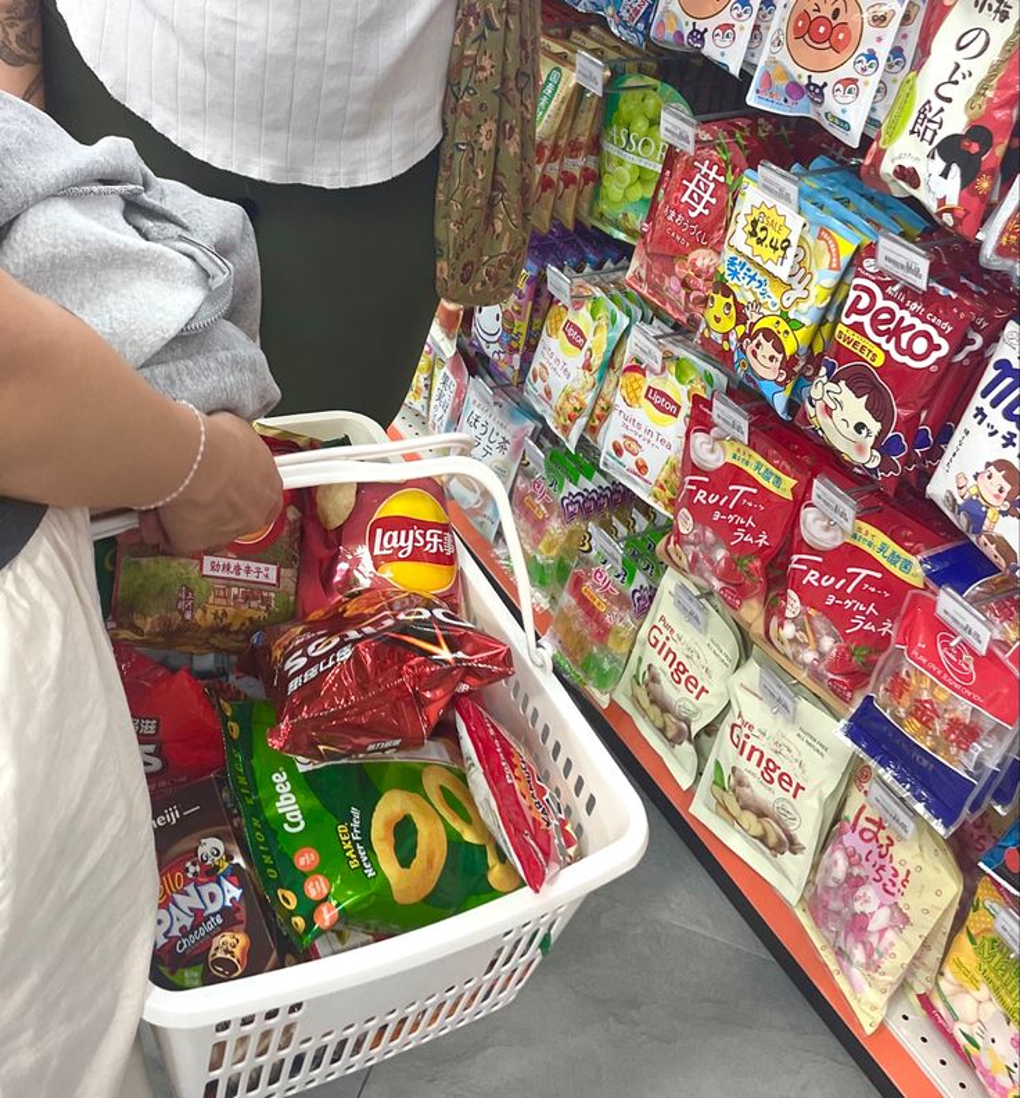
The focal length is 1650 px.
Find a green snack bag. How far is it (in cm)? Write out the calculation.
Location: (359, 835)
Opposite edges: (229, 777), (512, 890)
Size in pixels = sqrt((512 - 229)^2 + (890 - 777)^2) = 305 px
Real size: about 20.6 cm
Depth = focal length * real size / size in pixels = 1650 * 20.6 / 305 = 111.4 cm
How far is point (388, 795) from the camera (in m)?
1.133
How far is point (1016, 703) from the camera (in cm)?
109.7
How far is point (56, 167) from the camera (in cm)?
90.6
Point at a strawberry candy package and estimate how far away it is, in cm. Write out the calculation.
Location: (877, 896)
Opposite edges: (864, 1029), (869, 765)
Size in pixels = sqrt((869 - 864)^2 + (1029 - 765)^2) = 264 px
Real size: about 20.7 cm
Depth = focal length * real size / size in pixels = 1650 * 20.7 / 264 = 129.4 cm
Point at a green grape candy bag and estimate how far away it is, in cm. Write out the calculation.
Location: (631, 153)
Opposite edges: (617, 236), (643, 76)
Size in pixels = sqrt((643 - 617)^2 + (236 - 76)^2) = 162 px
Real size: about 14.3 cm
Depth = focal length * real size / size in pixels = 1650 * 14.3 / 162 = 145.6 cm
